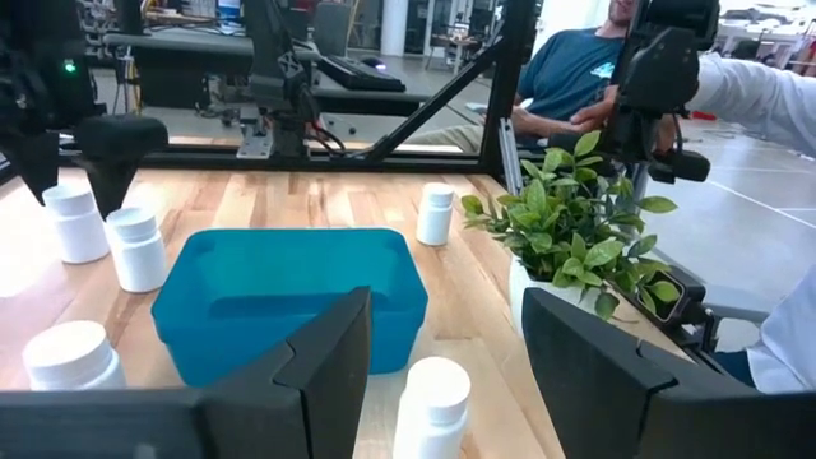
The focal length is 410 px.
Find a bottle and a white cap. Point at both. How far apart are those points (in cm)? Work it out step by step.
Bottle: at (431, 416), depth ≈ 22.3 cm
White cap: at (437, 388), depth ≈ 22.8 cm
Gap in the image plane ≈ 1.4 cm
Depth gap = 22.8 - 22.3 = 0.5 cm
Distance = sqrt(gap in the image plane^2 + depth gap^2) = sqrt(1.4^2 + 0.5^2) = 1.5 cm
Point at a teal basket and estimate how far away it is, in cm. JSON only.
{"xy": [225, 332], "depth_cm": 27.0}
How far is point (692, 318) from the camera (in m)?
0.386
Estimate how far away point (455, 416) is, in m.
0.225
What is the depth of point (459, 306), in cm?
41.2
